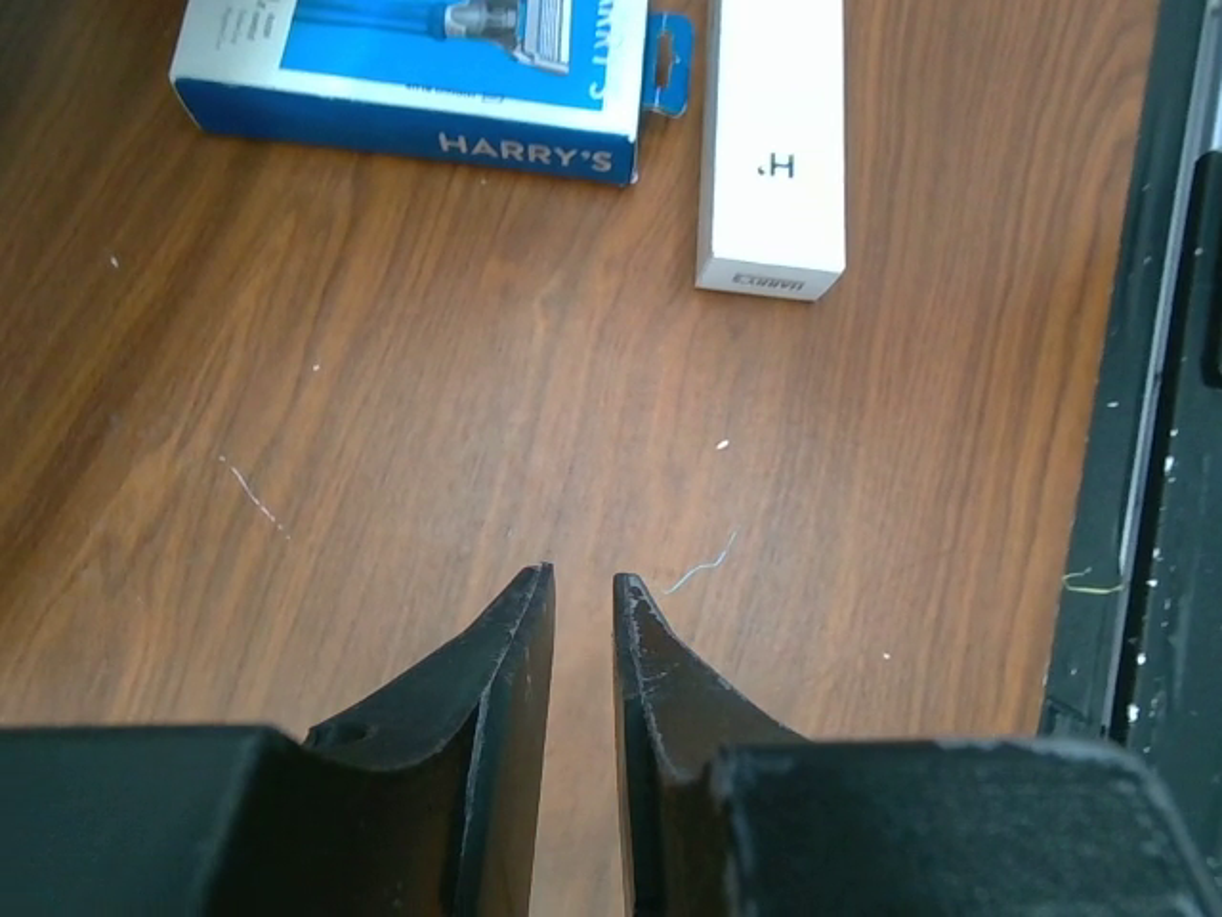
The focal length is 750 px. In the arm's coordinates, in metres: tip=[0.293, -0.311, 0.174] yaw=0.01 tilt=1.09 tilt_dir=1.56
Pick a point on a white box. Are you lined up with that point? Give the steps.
White box: at (774, 100)
Where the gripper would land if lowered vertically: (577, 622)
Offset right in the image ≈ 0.081 m
Offset up in the image ≈ 0.219 m
Image right, in the arm's axes = (cos(yaw), sin(yaw)) = (cos(0.01), sin(0.01)) = (1.000, 0.010)
Image up, in the arm's axes = (-sin(yaw), cos(yaw)) = (-0.010, 1.000)
Move = offset right × image right + offset up × image up = 0.081 × (1.000, 0.010) + 0.219 × (-0.010, 1.000) = (0.079, 0.220) m
Target = tip + move = (0.293, -0.311) + (0.079, 0.220) = (0.372, -0.091) m
Length of the move = √(0.079² + 0.220²) = 0.234 m
Lined up (within 0.02 m)? 0.234 ≥ 0.02, so no
